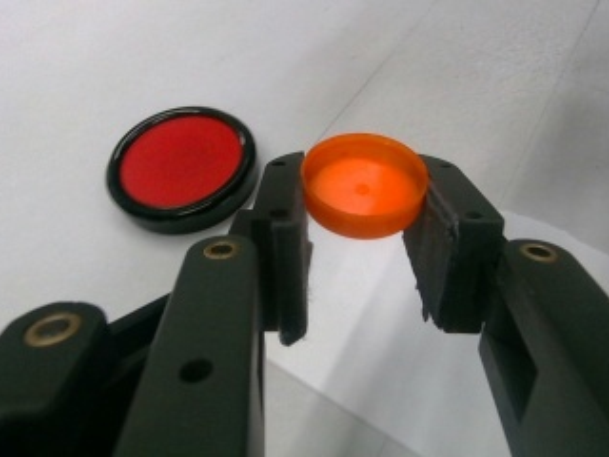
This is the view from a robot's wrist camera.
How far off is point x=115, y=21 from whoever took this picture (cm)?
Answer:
28.5 cm
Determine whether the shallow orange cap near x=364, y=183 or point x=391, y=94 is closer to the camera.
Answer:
the shallow orange cap near x=364, y=183
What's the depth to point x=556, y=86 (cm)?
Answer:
22.1 cm
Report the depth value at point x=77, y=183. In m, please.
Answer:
0.208 m
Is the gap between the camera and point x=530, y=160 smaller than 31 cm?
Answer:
yep
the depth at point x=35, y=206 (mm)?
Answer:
202 mm
